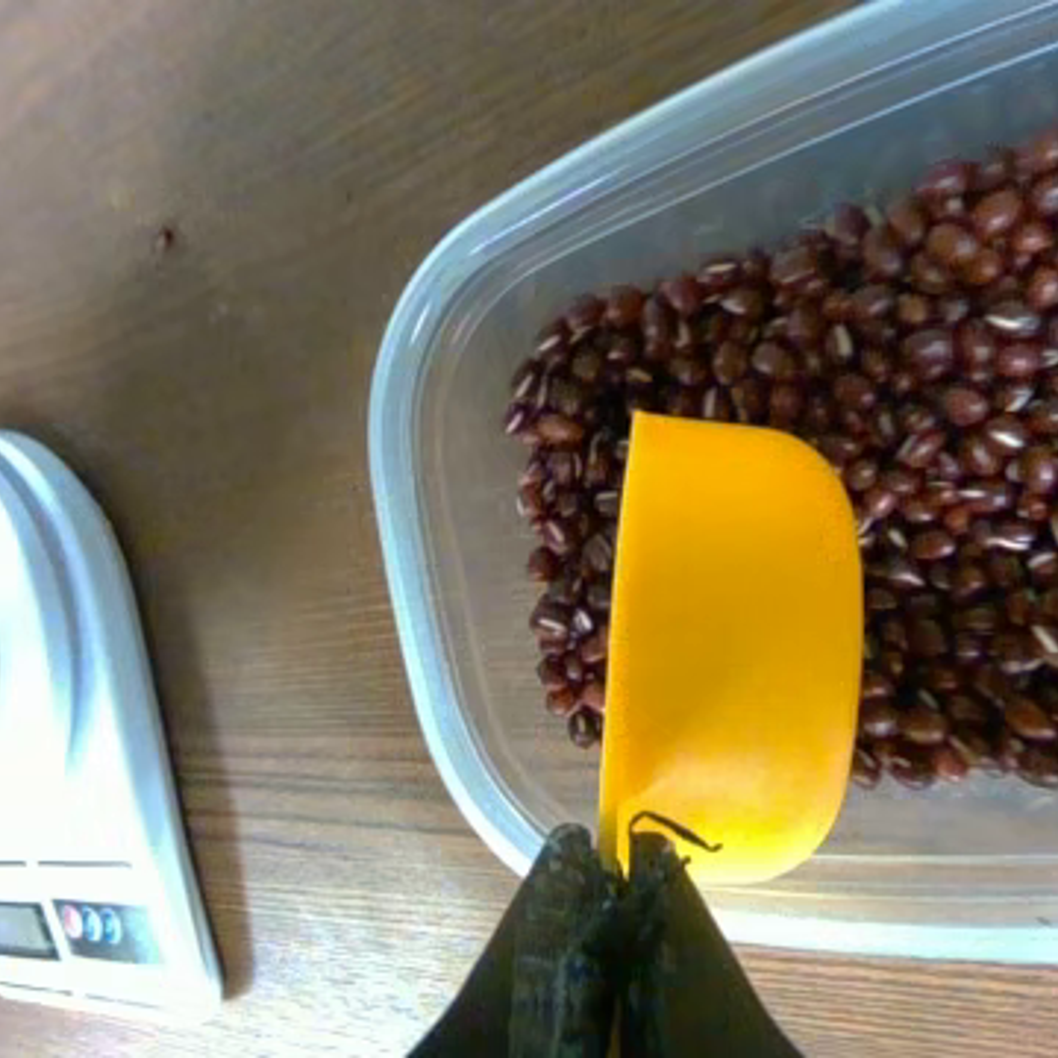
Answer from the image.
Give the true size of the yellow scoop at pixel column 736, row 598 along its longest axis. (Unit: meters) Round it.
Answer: Approx. 0.06 m.
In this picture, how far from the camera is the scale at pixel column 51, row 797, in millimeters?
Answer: Approx. 336 mm.
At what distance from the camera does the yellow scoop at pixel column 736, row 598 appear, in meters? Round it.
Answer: Approx. 0.11 m.
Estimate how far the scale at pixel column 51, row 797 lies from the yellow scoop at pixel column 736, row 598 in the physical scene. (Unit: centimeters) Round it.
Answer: Approx. 33 cm.
